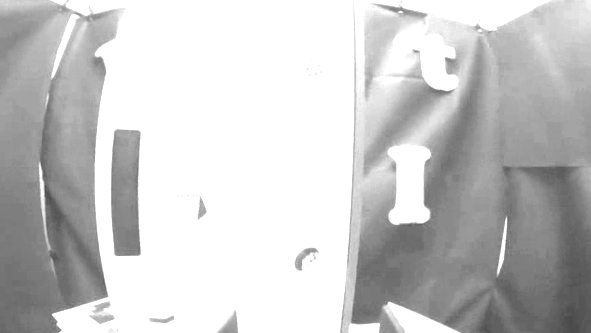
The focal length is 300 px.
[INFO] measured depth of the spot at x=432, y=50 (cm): 101.9
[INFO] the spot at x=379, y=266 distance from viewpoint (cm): 95.2
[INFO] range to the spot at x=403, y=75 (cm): 101.2
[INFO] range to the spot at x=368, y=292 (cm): 94.9
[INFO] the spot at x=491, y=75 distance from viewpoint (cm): 101.2
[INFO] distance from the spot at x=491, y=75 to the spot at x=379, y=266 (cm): 100.9
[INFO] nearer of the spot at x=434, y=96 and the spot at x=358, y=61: spot at x=358, y=61
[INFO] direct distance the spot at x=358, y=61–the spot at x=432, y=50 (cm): 80.8
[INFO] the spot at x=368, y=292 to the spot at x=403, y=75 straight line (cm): 91.1
